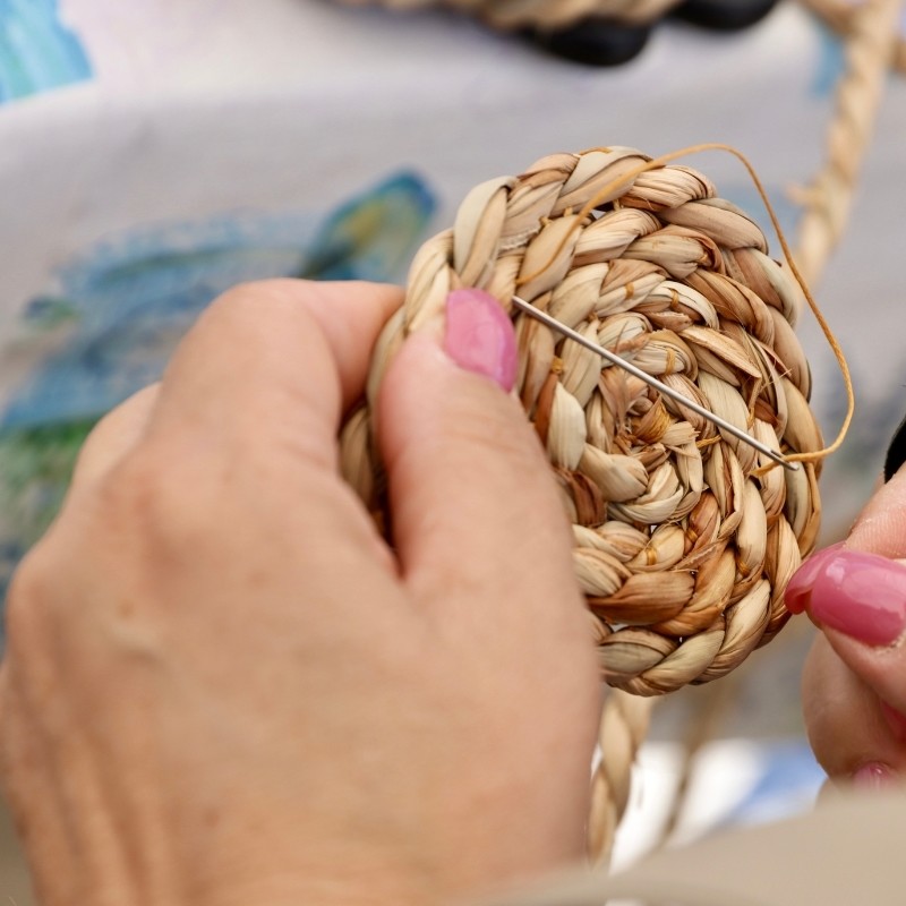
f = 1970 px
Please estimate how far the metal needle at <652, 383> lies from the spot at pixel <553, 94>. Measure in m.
Roughly 0.174 m in a straight line.
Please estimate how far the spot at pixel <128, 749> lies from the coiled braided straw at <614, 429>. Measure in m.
Roughly 0.096 m in a straight line.
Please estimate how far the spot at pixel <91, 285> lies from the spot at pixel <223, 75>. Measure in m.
Roughly 0.055 m in a straight line.
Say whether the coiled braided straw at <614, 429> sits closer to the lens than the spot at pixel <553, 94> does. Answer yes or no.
Yes
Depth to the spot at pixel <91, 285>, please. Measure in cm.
The depth is 43.2 cm.
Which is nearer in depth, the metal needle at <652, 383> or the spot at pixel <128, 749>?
The spot at pixel <128, 749> is nearer the lens.
